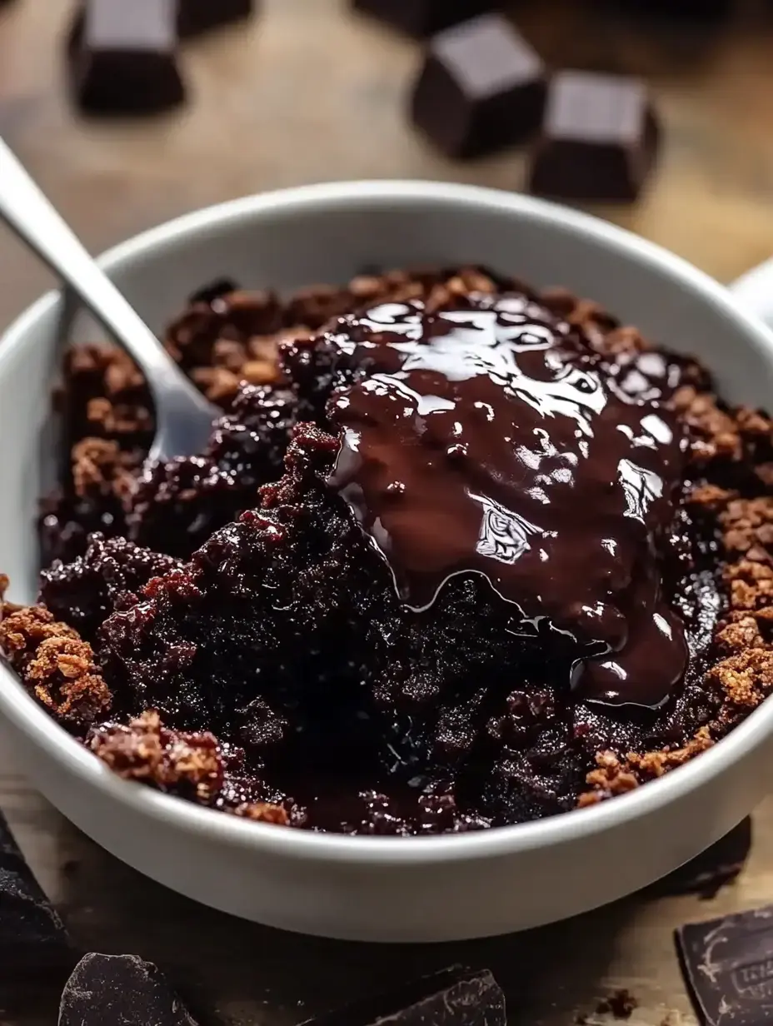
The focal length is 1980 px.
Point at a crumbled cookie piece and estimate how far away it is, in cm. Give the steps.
Pixel: (162, 756)
Opposite edges: (89, 733), (221, 777)
Size in the image = √((221 - 89)² + (777 - 733)²) = 139 px
Physical size ≈ 1.7 cm
Depth = focal length × physical size / size in the image = 1980 × 1.7 / 139 = 24.2 cm
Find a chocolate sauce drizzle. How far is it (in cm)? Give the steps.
Pixel: (520, 476)
Opposite edges: (369, 313), (685, 664)
Size in the image = √((685 - 369)² + (664 - 313)²) = 472 px
Physical size ≈ 6.3 cm
Depth = focal length × physical size / size in the image = 1980 × 6.3 / 472 = 26.4 cm
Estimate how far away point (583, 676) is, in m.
0.259
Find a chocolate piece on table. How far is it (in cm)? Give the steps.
Pixel: (478, 88)
Opposite edges: (444, 151), (513, 27)
Size in the image = √((513 - 444)² + (151 - 27)²) = 142 px
Physical size ≈ 2.8 cm
Depth = focal length × physical size / size in the image = 1980 × 2.8 / 142 = 39.0 cm
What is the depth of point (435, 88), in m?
0.392
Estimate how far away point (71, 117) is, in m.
0.394
